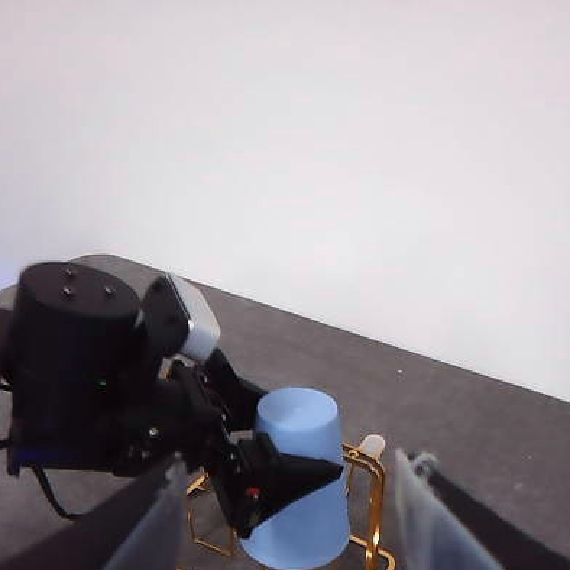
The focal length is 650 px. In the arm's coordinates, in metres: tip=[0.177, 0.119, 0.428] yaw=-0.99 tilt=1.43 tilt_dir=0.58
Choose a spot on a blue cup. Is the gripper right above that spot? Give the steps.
Blue cup: pixel (305, 536)
Spot straight below the gripper: below the image
Gap right in the image ≈ 0.018 m
Gap up in the image ≈ 0.219 m
Image right, in the arm's axes = (cos(yaw), sin(yaw)) = (cos(-0.99), sin(-0.99)) = (0.549, -0.836)
Image up, in the arm's axes = (-sin(yaw), cos(yaw)) = (0.836, 0.549)
Move = gap right × image right + gap up × image up = 0.018 × (0.549, -0.836) + 0.219 × (0.836, 0.549) = (0.193, 0.105) m
New position = tip + move = (0.177, 0.119) + (0.193, 0.105) = (0.370, 0.224) m
Distance to move = √(0.193² + 0.105²) = 0.220 m
Lined up (within 0.02 m)? 0.220 ≥ 0.02, so no
